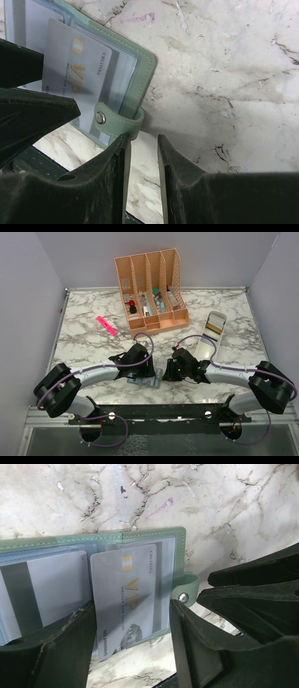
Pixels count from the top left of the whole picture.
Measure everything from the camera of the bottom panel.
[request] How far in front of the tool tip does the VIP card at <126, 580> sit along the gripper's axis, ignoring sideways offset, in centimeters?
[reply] 1.3 cm
